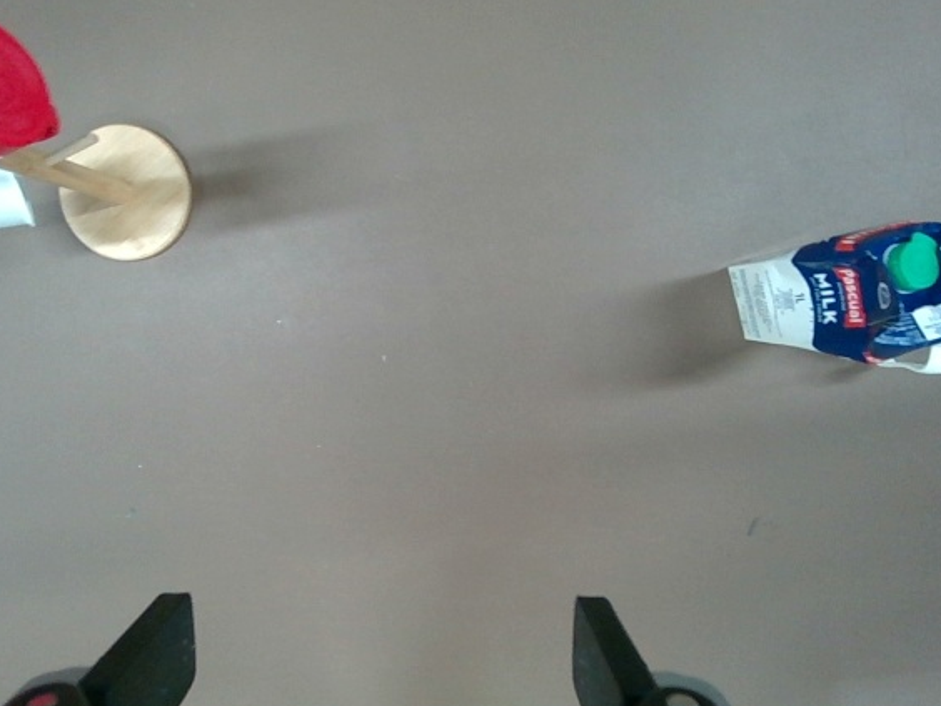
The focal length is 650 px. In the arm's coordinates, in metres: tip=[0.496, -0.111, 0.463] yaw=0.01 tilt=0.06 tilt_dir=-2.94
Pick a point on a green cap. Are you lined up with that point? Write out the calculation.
Green cap: at (913, 259)
Spot straight below the gripper: (441, 407)
Gap right in the image: about 0.314 m
Gap up in the image: about 0.116 m
Image right, in the arm's axes = (cos(yaw), sin(yaw)) = (cos(0.01), sin(0.01)) = (1.000, 0.010)
Image up, in the arm's axes = (-sin(yaw), cos(yaw)) = (-0.010, 1.000)
Move = gap right * image right + gap up * image up = 0.314 * (1.000, 0.010) + 0.116 * (-0.010, 1.000) = (0.313, 0.119) m
New position = tip + move = (0.496, -0.111) + (0.313, 0.119) = (0.809, 0.008) m
Distance to move = sqrt(0.313^2 + 0.119^2) = 0.335 m
Lined up (within 0.02 m)? 0.335 >= 0.02, so no
